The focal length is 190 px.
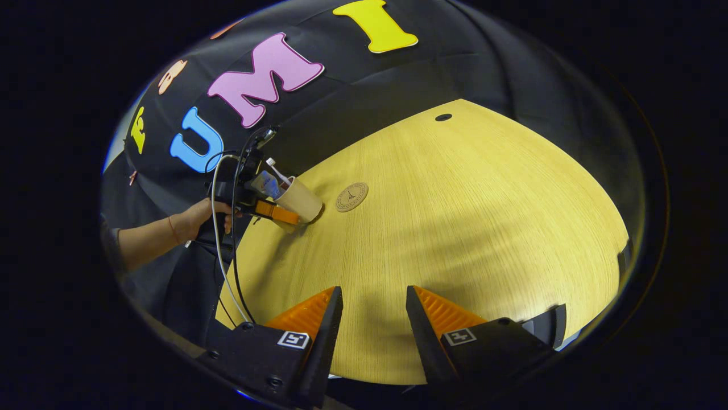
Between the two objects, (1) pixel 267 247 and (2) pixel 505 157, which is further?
(1) pixel 267 247

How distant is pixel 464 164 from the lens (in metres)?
0.278

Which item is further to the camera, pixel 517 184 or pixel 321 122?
pixel 321 122

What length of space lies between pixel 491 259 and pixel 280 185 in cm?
41.4

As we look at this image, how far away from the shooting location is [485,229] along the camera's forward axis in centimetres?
18.6

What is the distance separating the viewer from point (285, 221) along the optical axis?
1.230ft

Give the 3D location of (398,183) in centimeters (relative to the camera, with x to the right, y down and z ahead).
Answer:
(6.5, -6.0, 34.9)

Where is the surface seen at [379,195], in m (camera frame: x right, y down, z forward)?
(0.028, -0.034, 0.356)

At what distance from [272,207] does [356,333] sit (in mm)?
309

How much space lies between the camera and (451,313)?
0.094 m

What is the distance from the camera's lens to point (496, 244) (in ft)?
0.540

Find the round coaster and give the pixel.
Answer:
(351, 197)

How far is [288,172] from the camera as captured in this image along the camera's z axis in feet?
2.392

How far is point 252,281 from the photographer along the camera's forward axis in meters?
0.427

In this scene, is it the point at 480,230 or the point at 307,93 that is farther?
the point at 307,93

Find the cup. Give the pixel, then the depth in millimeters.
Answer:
(300, 199), 379 millimeters

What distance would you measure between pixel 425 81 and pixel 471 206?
0.537 m

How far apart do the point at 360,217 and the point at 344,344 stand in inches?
9.72

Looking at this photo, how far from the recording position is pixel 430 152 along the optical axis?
358 mm
